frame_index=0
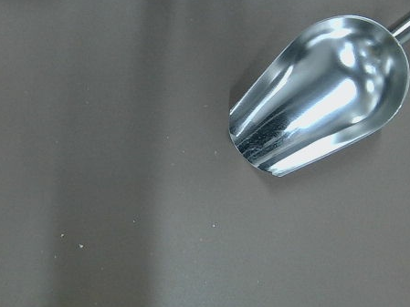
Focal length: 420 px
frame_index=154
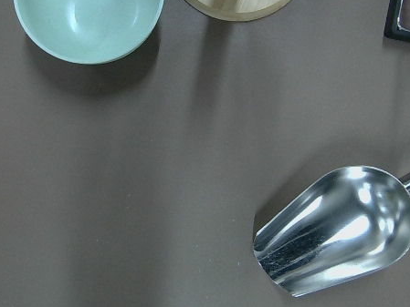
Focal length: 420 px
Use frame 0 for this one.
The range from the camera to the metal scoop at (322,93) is 347 mm.
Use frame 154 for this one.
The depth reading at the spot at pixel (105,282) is 414 mm.
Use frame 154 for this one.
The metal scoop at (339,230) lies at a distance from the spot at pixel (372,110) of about 123 mm.
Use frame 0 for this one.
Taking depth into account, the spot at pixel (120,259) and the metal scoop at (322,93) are 222 mm apart.
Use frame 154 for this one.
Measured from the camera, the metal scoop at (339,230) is 400 mm away.
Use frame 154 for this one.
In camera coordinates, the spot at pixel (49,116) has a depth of 414 mm.
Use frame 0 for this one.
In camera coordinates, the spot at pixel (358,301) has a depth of 374 mm.
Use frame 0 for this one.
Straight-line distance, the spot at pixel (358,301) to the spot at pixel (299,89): 189 mm.
